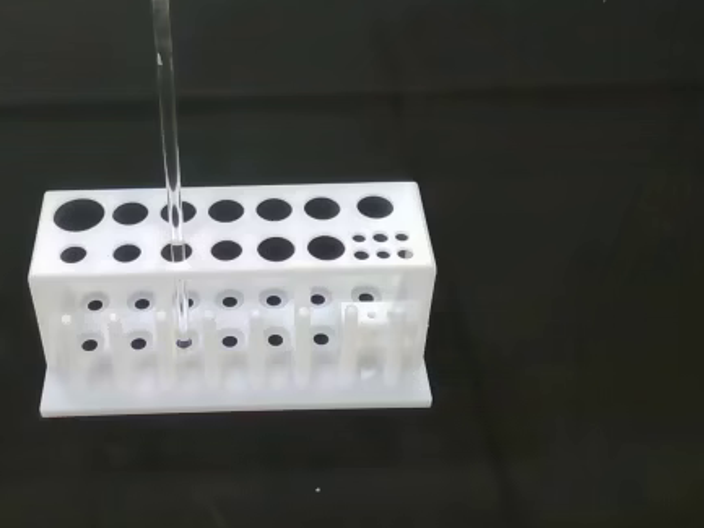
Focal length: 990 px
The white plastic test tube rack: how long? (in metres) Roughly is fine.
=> 0.23
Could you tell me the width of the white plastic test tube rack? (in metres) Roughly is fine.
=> 0.13
